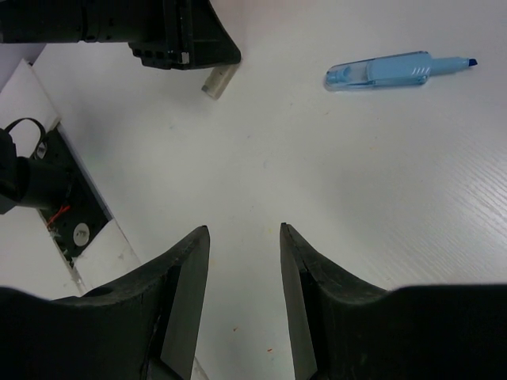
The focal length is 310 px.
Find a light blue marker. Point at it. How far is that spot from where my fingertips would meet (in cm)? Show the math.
Where the fingertips would meet: at (244, 232), depth: about 14.9 cm
Light blue marker: at (410, 69), depth: about 25.0 cm
Ahead = object depth - fingertip depth = 25.0 - 14.9 = 10.1 cm
Right of the fingertips: about 13.1 cm
Down from the fingertips: about -11.8 cm
Straight-line distance = sqrt(ahead^2 + right^2 + down^2) = sqrt(10.1^2 + 13.1^2 + (-11.8)^2) = 20.3 cm
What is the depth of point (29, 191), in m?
0.37
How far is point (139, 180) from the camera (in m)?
0.38
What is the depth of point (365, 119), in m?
0.27
